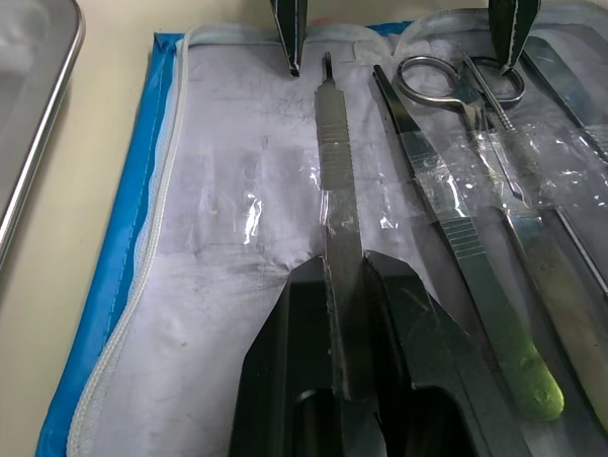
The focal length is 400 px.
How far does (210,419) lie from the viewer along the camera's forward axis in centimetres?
8.2

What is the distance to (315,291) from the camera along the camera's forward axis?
74mm

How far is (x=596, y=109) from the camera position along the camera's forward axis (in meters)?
0.13

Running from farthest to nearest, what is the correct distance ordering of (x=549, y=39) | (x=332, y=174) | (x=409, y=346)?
(x=549, y=39) > (x=332, y=174) > (x=409, y=346)

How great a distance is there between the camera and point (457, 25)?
0.496 feet

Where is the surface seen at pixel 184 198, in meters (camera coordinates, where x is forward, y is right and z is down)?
(0.108, -0.032, -0.008)

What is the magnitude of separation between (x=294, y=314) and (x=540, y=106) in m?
0.12

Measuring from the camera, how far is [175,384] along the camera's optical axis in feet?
0.28

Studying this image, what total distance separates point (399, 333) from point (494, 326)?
3.7 centimetres

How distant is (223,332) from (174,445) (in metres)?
0.02

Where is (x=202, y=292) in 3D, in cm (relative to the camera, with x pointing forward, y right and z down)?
(9.6, -2.4, 1.5)

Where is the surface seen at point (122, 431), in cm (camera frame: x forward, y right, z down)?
(7.9, -3.6, 4.1)

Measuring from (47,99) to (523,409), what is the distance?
149 mm

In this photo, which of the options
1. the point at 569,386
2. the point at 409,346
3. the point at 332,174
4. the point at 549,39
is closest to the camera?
the point at 409,346

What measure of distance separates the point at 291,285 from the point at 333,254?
0.02 metres

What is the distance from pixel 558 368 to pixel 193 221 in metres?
0.09

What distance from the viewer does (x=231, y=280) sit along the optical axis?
9.9 centimetres

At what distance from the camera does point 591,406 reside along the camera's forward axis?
0.08 m

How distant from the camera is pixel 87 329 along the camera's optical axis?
89mm

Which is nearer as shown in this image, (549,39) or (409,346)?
(409,346)

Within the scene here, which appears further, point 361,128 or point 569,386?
point 361,128

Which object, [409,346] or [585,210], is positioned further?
[585,210]

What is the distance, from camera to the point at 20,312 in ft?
0.32
